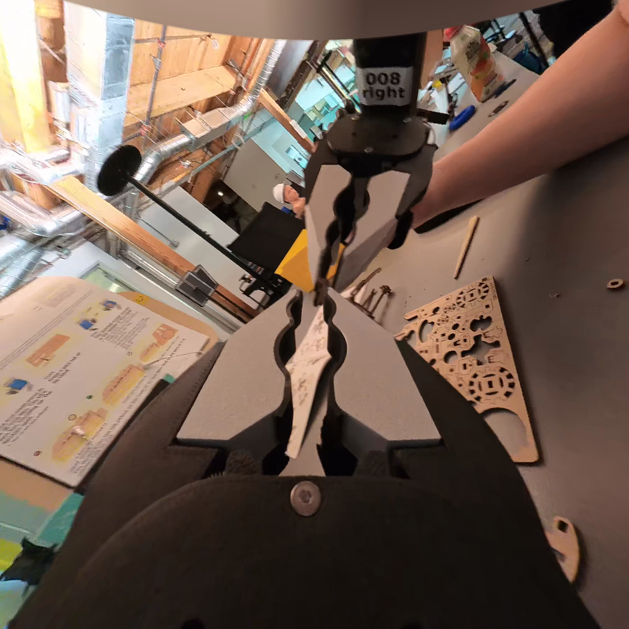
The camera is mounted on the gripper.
Depth ordering question: the punched wooden sheet near (525, 449) in front of the spot at (272, 234) relative to the camera? (yes/no) Yes.
50 mm: is the spot at (423, 368) farther than that from the camera? (yes/no) Yes.
How long would a straight line from the spot at (272, 234) to the punched wooden sheet near (525, 449) be? ~1267 mm.
How far away does the spot at (139, 83) sit from the point where this was shot? ~3588 mm.
Say the depth of the spot at (165, 315). ~540 mm.
Estimate the true distance between the spot at (334, 141) and the spot at (165, 315). ~485 mm.
